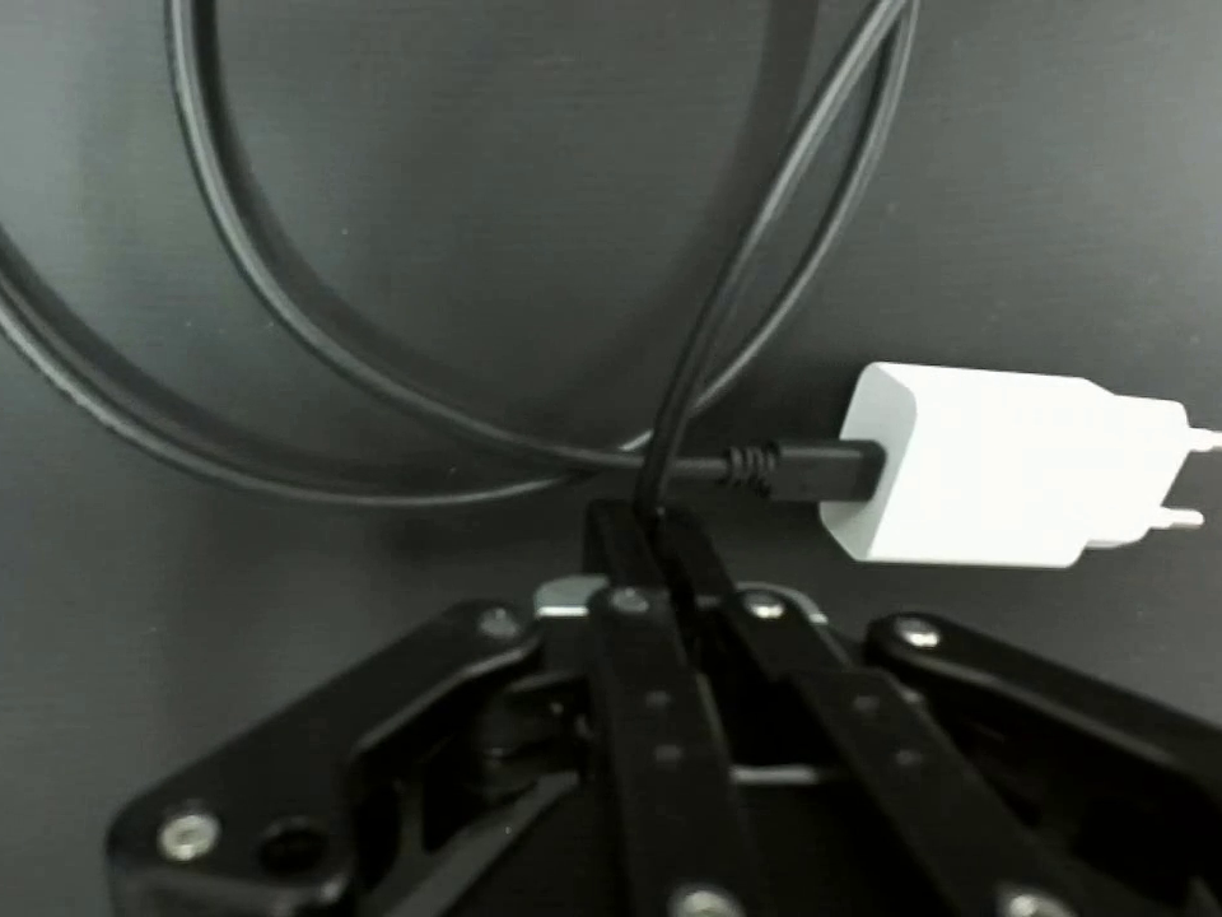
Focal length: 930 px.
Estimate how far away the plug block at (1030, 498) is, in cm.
19.4
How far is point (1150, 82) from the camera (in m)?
0.185
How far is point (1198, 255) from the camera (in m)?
0.201
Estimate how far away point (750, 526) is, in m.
0.209
